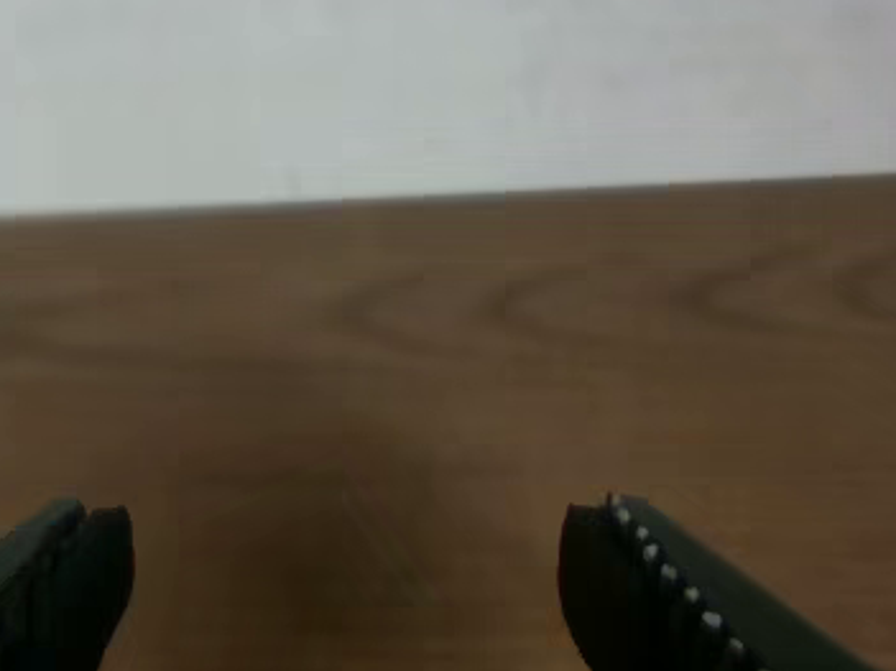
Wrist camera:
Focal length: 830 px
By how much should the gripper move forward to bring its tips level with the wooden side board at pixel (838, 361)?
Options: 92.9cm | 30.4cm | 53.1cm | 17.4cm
30.4cm
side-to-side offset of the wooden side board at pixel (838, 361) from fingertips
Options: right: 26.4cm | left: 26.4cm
right: 26.4cm
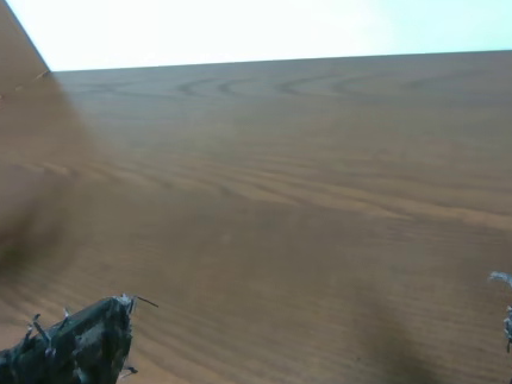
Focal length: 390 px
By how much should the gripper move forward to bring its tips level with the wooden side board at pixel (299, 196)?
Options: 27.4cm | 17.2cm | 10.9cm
27.4cm
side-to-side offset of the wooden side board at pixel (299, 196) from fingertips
Left: 1.0cm
